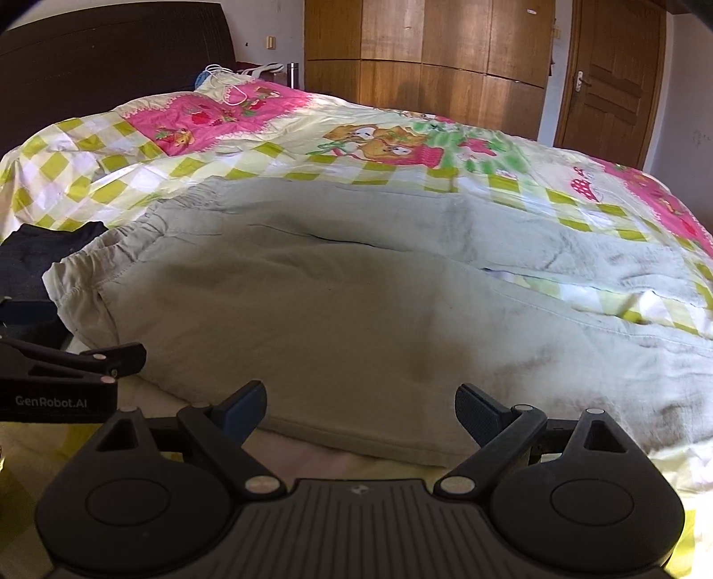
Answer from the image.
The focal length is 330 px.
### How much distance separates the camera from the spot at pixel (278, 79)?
Its depth is about 54.3 in.

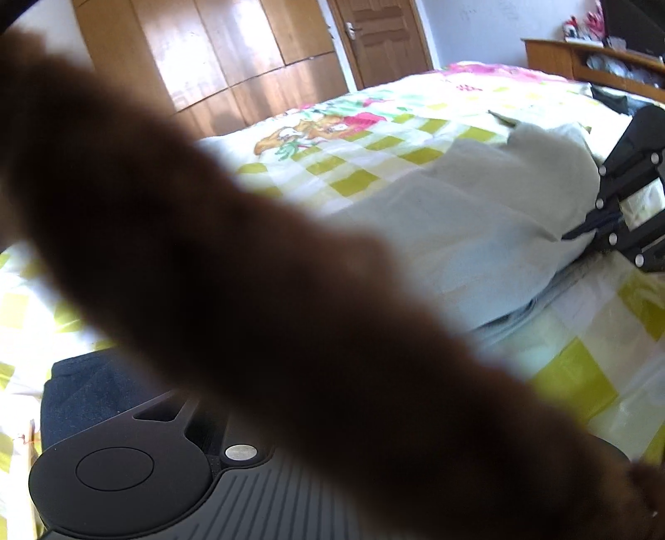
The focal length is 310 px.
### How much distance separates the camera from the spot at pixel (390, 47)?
Its depth is about 89.5 in.

